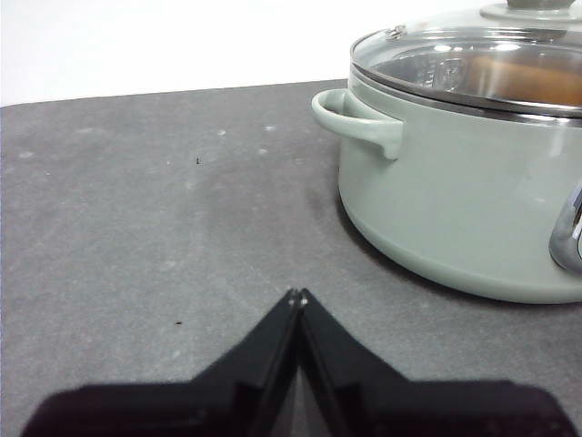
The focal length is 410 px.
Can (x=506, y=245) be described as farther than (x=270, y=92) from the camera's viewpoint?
No

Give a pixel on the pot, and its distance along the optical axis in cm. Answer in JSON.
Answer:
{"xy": [455, 201], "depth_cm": 23.8}

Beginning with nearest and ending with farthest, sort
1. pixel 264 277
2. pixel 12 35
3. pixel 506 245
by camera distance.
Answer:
1. pixel 506 245
2. pixel 264 277
3. pixel 12 35

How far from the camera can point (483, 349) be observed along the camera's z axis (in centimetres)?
25.6

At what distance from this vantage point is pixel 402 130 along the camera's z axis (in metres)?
0.241

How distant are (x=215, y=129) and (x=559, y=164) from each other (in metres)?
0.441

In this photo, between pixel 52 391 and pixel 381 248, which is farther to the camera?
pixel 381 248

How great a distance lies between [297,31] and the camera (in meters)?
0.702

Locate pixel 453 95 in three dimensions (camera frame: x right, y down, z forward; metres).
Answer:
(0.082, -0.065, 0.218)

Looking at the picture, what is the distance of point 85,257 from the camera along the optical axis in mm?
342

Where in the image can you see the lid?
[473,64]

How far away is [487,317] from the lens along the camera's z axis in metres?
0.276

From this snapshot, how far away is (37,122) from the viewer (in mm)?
601

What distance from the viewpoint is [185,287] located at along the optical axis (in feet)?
1.015

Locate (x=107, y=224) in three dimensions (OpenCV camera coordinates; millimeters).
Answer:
(-174, 5, 380)

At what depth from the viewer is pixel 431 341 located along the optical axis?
0.262 meters

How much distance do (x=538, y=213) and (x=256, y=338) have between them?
18.8cm

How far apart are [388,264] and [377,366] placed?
0.244 metres

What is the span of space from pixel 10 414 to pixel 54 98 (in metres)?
0.605
